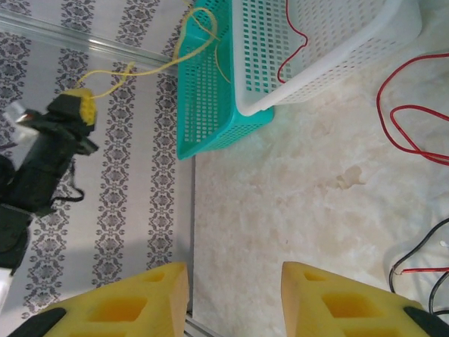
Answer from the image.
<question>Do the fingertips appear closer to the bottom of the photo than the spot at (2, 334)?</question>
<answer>No</answer>
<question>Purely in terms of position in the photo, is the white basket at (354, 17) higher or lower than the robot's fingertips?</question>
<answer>Higher</answer>
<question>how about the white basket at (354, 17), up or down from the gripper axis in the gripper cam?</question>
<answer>Up</answer>
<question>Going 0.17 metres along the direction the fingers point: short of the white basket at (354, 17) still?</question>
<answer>Yes</answer>
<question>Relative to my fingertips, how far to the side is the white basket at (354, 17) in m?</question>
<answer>Right: 0.165 metres</answer>
